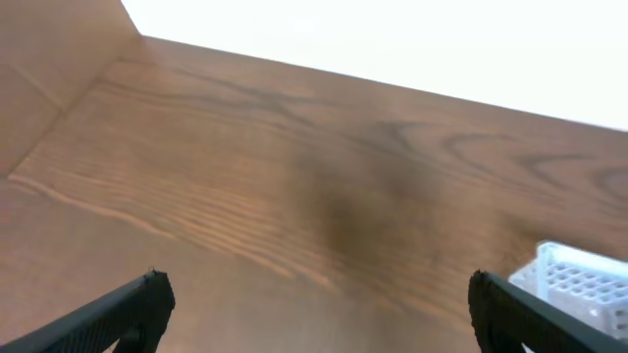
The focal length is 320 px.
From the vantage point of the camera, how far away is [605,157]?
17.88 inches

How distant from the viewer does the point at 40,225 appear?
424 mm

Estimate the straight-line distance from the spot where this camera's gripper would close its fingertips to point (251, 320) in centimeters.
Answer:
30.1

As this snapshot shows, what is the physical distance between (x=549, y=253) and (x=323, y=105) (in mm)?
357

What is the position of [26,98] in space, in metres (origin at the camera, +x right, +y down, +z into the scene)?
(-0.428, -0.117, 0.467)

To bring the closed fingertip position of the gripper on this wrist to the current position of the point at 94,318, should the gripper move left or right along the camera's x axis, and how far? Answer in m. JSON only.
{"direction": "left", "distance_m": 0.045}

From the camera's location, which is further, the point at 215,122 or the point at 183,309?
the point at 215,122

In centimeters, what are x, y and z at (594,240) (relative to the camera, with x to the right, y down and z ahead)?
(34.8, 8.0, 39.4)

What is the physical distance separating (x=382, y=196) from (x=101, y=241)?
1.223 ft

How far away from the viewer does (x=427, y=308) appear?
0.360 m

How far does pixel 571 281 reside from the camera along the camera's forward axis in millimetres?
339

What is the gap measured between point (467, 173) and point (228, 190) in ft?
1.104

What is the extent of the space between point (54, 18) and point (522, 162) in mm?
721

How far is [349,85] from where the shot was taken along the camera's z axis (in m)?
0.537

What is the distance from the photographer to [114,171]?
464 millimetres

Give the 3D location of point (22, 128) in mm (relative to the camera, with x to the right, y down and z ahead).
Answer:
(-442, -73, 474)

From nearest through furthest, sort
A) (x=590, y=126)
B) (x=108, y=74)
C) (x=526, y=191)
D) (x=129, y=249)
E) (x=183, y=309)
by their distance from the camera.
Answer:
(x=183, y=309), (x=129, y=249), (x=526, y=191), (x=590, y=126), (x=108, y=74)

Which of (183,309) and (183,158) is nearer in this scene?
(183,309)

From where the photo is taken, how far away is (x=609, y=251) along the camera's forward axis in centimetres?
38.7

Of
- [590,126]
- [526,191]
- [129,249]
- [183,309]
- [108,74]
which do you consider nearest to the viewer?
[183,309]

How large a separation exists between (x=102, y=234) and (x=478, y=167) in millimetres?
520

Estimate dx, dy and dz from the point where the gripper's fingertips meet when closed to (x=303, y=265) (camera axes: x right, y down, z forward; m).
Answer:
(-0.014, 0.074, 0.293)

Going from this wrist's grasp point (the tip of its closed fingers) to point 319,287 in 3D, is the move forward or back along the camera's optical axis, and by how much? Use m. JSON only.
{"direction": "forward", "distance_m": 0.279}

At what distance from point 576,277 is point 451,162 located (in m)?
0.196

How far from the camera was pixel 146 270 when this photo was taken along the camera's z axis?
39.0 centimetres

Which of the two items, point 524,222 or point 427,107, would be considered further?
point 427,107

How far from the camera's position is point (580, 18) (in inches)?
14.11
